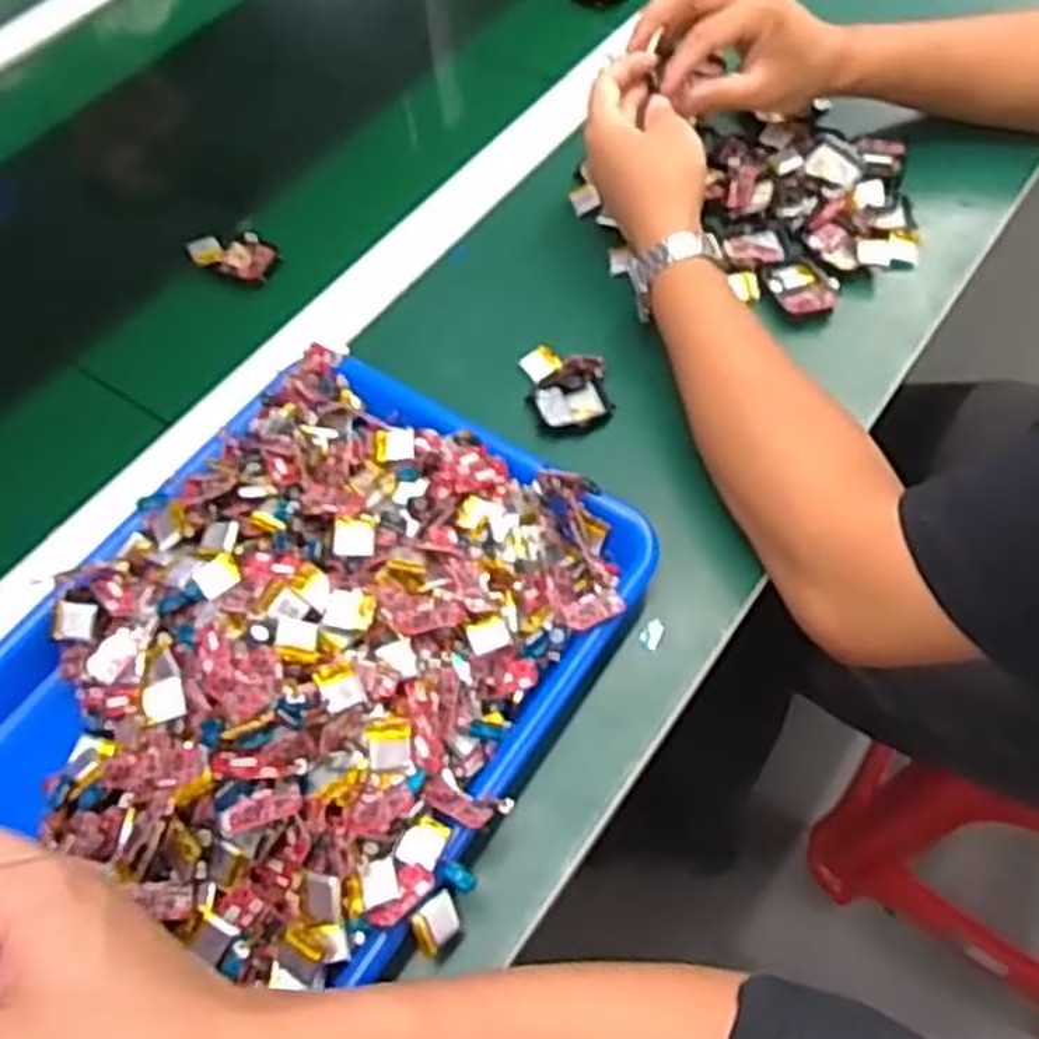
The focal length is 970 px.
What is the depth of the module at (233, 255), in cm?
66.7
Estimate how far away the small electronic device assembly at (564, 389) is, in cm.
59.4
